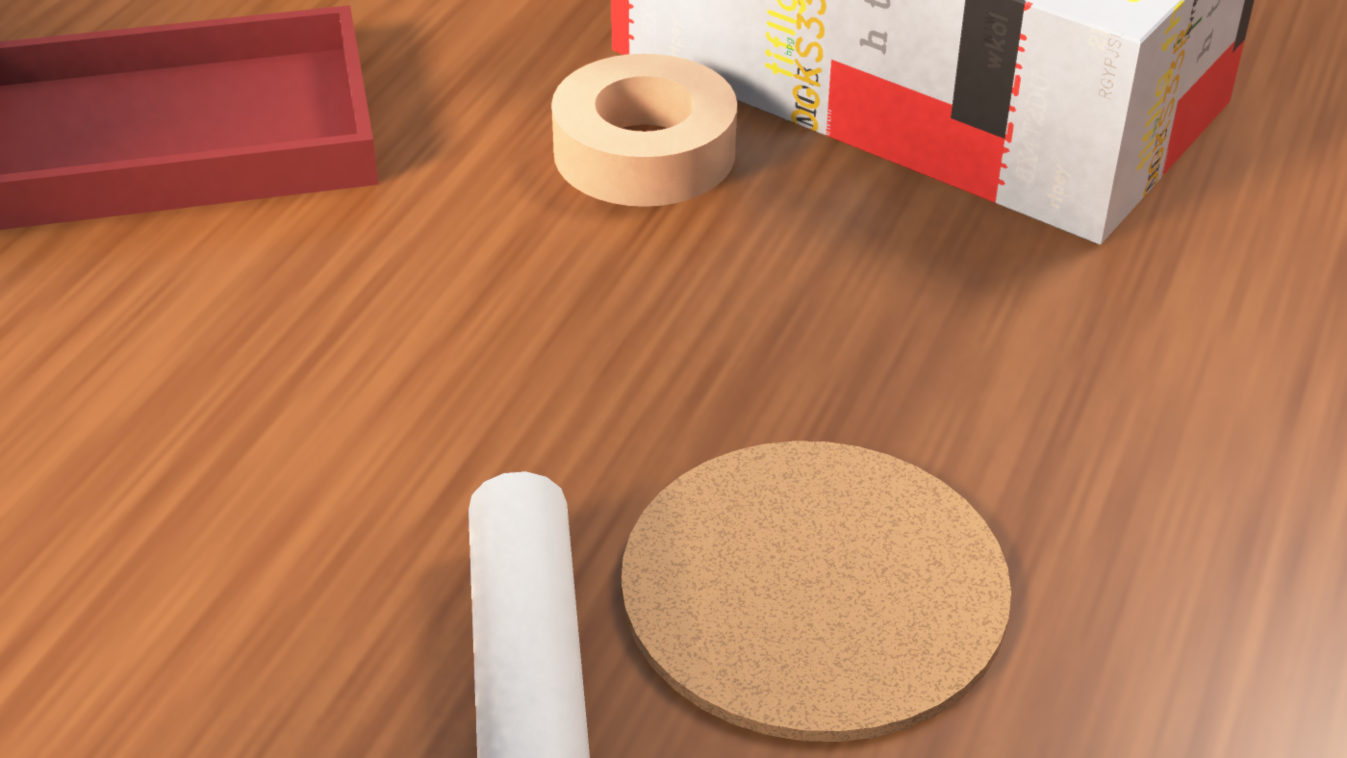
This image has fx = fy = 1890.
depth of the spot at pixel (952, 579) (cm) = 47.5
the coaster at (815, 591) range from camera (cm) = 47.2
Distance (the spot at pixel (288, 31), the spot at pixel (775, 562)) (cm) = 28.7
